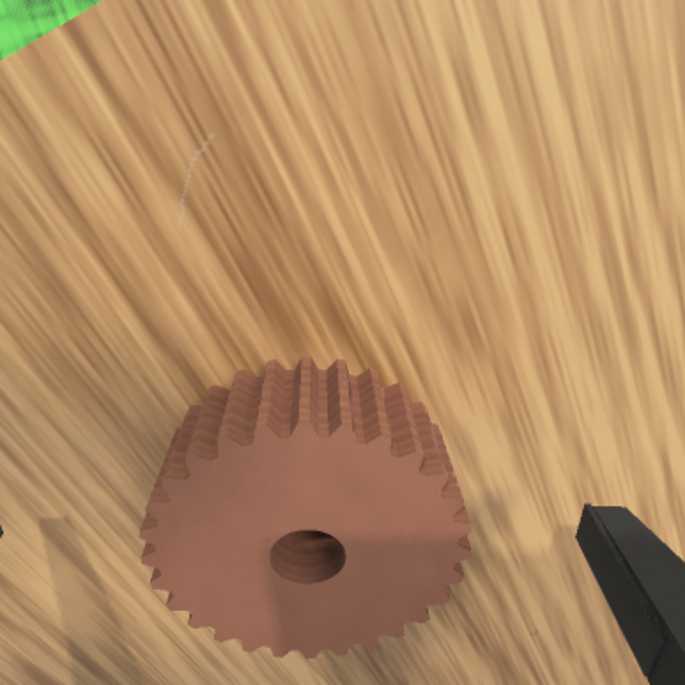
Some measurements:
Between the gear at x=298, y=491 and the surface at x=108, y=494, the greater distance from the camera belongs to the surface at x=108, y=494.
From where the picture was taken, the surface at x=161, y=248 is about 9.2 centimetres away.
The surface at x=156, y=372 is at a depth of 10.3 centimetres.
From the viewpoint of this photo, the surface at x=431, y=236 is 9.3 centimetres away.
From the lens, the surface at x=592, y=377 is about 10.7 centimetres away.
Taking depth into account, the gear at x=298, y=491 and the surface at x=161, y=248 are 4.7 centimetres apart.
